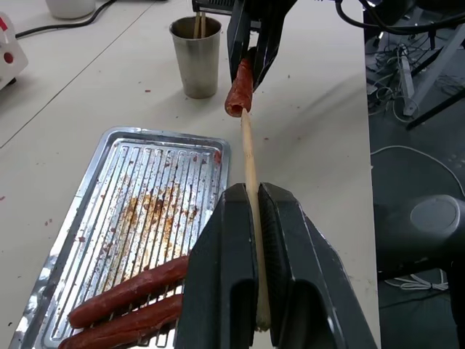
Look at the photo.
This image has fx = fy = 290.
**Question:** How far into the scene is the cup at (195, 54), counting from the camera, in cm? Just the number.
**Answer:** 33.0

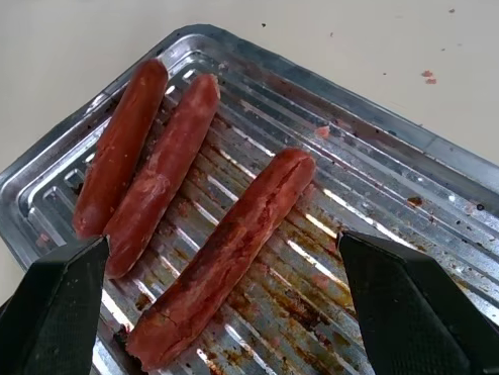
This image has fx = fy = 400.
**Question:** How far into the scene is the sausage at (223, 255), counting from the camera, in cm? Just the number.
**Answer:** 12.7

